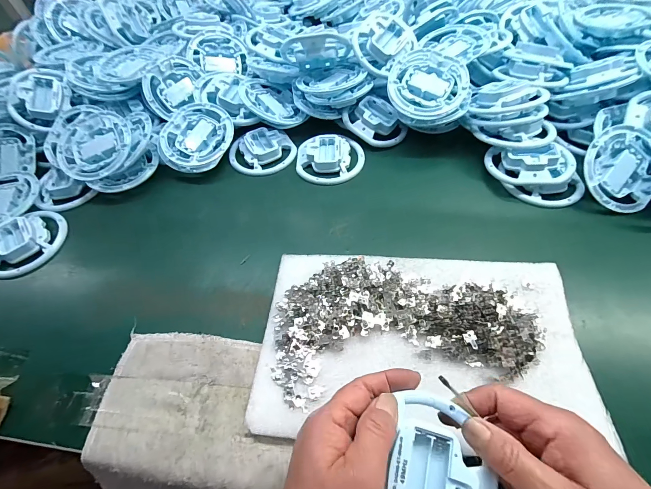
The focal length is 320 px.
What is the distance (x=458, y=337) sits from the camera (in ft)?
1.020

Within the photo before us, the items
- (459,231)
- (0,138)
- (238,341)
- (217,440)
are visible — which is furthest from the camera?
(0,138)

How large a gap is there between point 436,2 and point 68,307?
0.729 meters

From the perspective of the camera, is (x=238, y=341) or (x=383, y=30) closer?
(x=238, y=341)

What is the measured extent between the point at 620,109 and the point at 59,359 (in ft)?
2.497

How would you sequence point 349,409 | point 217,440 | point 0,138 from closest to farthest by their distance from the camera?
1. point 349,409
2. point 217,440
3. point 0,138

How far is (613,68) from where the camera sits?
0.448 m

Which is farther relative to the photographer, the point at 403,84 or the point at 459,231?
the point at 403,84

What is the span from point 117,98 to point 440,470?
64.9cm

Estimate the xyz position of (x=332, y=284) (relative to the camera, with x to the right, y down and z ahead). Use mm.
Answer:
(7, 43, 344)

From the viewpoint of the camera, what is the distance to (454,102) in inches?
17.49

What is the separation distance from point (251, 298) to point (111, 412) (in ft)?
0.543

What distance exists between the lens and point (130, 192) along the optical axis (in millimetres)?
481

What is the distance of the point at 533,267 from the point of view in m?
0.363

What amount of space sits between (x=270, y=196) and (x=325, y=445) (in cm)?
32.5

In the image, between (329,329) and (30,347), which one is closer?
(329,329)

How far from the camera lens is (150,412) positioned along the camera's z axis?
30.3 cm

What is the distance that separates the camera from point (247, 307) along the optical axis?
0.357m

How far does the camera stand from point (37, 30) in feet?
1.976

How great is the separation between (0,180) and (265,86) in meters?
0.441

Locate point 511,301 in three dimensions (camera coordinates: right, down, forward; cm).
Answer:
(19.5, 5.9, 33.9)

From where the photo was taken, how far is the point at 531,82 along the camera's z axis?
0.451 meters

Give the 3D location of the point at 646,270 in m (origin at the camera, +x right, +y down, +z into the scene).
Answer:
(0.355, 0.029, 0.359)
